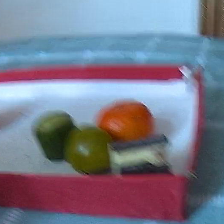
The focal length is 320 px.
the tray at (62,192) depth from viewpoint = 18 centimeters
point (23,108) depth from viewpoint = 33 centimeters
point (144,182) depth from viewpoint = 16 centimeters
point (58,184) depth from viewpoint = 17 centimeters
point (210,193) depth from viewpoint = 19 centimeters
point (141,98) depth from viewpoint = 32 centimeters
